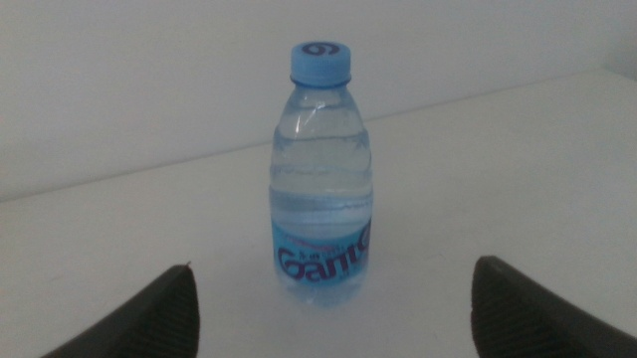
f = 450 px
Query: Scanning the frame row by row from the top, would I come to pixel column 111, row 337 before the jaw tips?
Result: No.
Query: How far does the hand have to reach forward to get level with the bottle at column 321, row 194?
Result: About 5.3 in along the axis.
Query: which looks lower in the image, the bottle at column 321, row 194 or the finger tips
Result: The finger tips are lower in the image.
